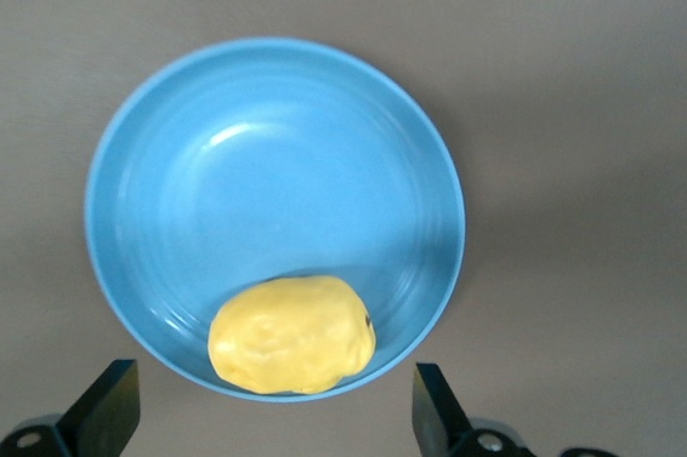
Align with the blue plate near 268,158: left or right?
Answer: left
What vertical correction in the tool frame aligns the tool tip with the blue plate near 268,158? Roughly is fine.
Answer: 7 centimeters up
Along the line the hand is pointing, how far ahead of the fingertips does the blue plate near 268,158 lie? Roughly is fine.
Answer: approximately 10 centimeters
